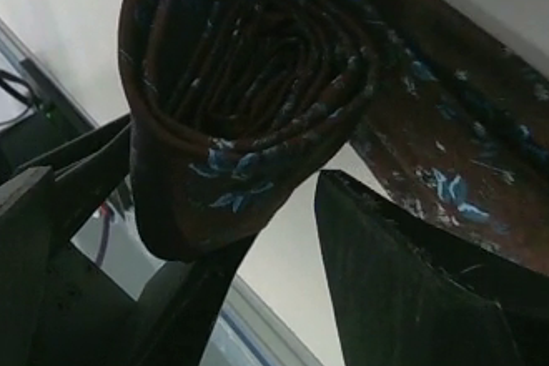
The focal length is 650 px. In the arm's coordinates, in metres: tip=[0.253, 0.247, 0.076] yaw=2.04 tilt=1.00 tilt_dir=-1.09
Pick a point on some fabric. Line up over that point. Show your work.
Fabric: pixel (278, 44)
Going straight down, the gripper lands at: (395, 45)
Gap right in the image ≈ -0.011 m
Gap up in the image ≈ 0.010 m
Image right, in the arm's axes = (cos(yaw), sin(yaw)) = (cos(2.04), sin(2.04)) = (-0.452, 0.892)
Image up, in the arm's axes = (-sin(yaw), cos(yaw)) = (-0.892, -0.452)
Move = gap right * image right + gap up * image up = -0.011 * (-0.452, 0.892) + 0.010 * (-0.892, -0.452) = (-0.004, -0.014) m
Target = tip + move = (0.253, 0.247) + (-0.004, -0.014) = (0.249, 0.233) m
Distance to move = sqrt((-0.004)^2 + (-0.014)^2) = 0.015 m
Lined up before moving (within 0.02 m)? 0.015 < 0.02, so yes
